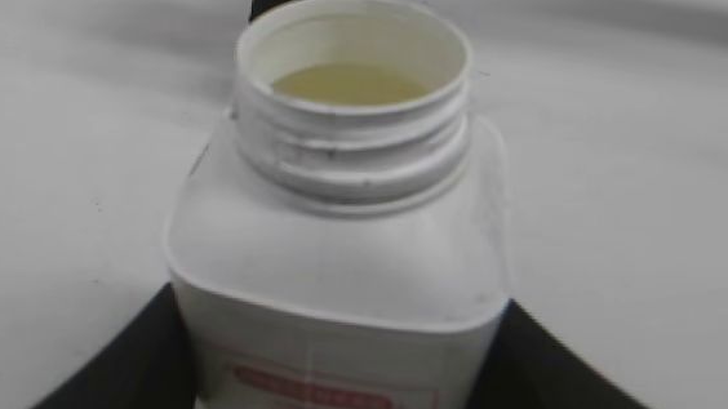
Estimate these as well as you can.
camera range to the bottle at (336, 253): 9 centimetres
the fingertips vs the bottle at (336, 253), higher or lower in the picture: lower
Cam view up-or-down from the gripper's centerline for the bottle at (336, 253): up
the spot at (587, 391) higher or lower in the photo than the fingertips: lower
